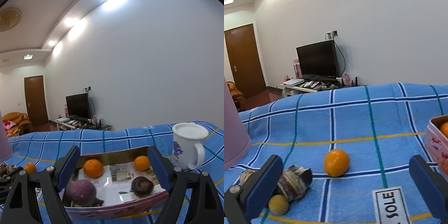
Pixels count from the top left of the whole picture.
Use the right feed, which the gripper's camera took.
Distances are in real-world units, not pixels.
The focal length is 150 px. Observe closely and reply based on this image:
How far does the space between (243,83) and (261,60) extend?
2.714ft

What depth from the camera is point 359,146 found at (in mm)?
252

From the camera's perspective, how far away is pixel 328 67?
1.751 m

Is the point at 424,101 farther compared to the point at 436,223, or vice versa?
the point at 424,101

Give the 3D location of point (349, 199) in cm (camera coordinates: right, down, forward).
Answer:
(1.5, 10.7, 16.3)

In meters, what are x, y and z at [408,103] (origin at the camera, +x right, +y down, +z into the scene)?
(0.147, -0.017, 0.286)

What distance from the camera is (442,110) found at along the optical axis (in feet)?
0.864

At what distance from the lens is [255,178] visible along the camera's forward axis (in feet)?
0.250

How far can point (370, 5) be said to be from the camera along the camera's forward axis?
1167 mm

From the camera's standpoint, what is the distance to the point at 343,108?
1.012ft

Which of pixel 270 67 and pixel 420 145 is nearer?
pixel 420 145

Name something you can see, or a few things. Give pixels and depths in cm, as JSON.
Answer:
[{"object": "blue checked cloth", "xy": [349, 122], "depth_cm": 29.3}, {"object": "orange", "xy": [336, 162], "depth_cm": 19.7}, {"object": "dark wrinkled fruit", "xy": [293, 180], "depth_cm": 16.9}, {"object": "small yellow fruit", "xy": [278, 204], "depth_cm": 14.9}]

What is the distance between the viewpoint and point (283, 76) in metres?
3.074

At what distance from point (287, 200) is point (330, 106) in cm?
20.4

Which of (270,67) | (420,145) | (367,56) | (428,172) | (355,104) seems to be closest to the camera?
(428,172)

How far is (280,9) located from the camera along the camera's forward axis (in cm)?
225.1

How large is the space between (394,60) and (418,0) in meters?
0.616

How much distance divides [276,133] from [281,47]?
2890mm
